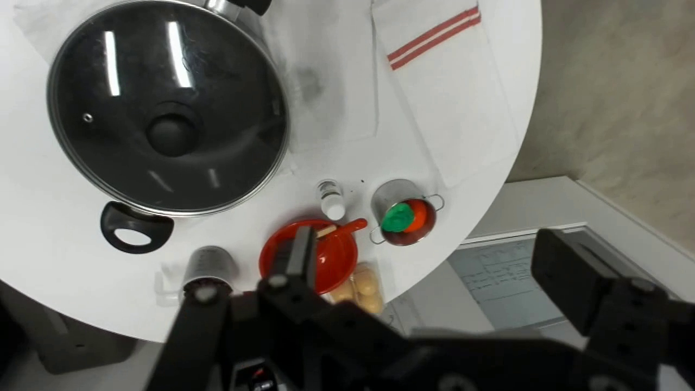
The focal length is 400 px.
How far off is the spot at pixel (x=238, y=173) from whoever took this picture in inches? A rough figure will do.
19 inches
Depth to the pot handle at (x=135, y=228), please. (in inches) A rough figure will do.
19 inches
Relative to the camera, is the spot at pixel (x=594, y=94) nearer than the spot at pixel (x=201, y=169)? Reply YES or NO.
NO
distance camera the spot at pixel (x=346, y=109)
(in inches) A rough figure will do.
23 inches
How much is the distance from the spot at pixel (x=201, y=169) to the spot at pixel (x=630, y=151) in inches? A rough figure will do.
68 inches
Is the spot at pixel (x=102, y=22) out past 20 inches from the camera? Reply YES or NO.
NO
